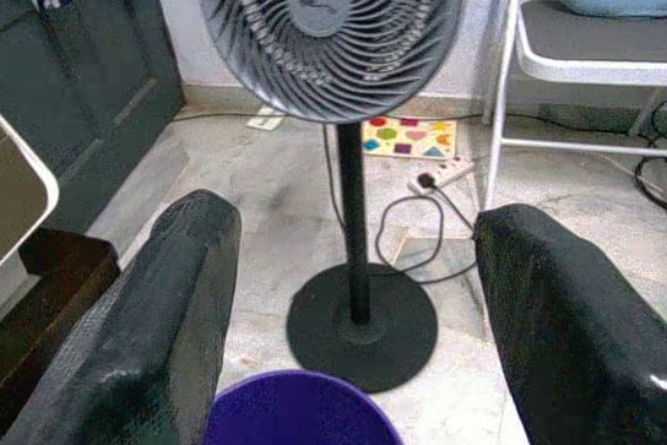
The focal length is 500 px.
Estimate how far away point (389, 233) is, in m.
1.146
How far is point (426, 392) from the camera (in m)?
0.866
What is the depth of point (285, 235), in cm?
117.5
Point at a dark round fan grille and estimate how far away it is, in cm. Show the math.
Pixel: (331, 4)
Endpoints: (205, 14), (459, 14)
Size in the image = 459 - 205 = 254 px
Real size ≈ 24.7 cm
Distance = focal length * real size / size in the image = 500 * 24.7 / 254 = 48.6 cm
